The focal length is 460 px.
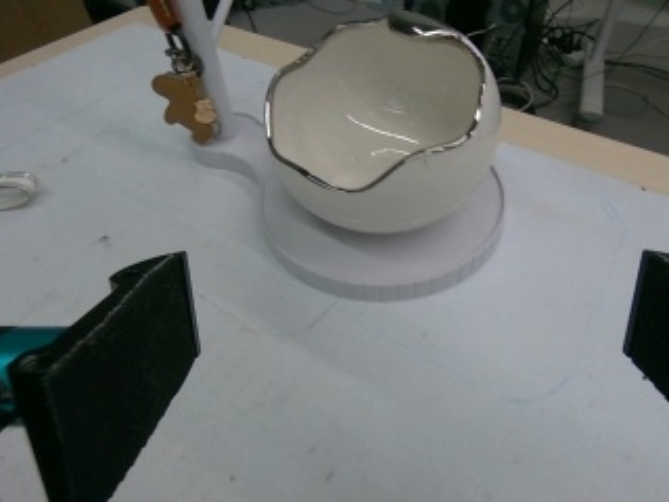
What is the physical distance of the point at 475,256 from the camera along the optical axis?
267 mm

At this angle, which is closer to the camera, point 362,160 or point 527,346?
point 527,346

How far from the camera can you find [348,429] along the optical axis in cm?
22.0

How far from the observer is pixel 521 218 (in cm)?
30.2

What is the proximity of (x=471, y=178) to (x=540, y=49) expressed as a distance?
1858mm

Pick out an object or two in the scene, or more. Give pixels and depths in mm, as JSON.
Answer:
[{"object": "egg bowl", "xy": [385, 126], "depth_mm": 310}]

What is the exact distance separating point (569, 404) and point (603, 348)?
41mm

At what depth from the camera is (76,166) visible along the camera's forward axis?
0.38 m

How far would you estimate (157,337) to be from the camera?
79 millimetres

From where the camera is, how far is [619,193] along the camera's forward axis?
0.31m

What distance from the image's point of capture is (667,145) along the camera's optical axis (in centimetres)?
133.7

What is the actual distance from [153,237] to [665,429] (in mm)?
316

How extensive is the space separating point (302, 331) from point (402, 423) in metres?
0.07

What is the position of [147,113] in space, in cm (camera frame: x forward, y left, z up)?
(42.6, 17.1, 12.6)

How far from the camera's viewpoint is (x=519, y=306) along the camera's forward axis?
257 millimetres

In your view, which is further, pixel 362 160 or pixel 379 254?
pixel 362 160

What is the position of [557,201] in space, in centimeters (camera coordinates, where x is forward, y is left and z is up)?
(31.0, -15.7, 3.5)

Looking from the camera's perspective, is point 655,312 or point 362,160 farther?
point 362,160
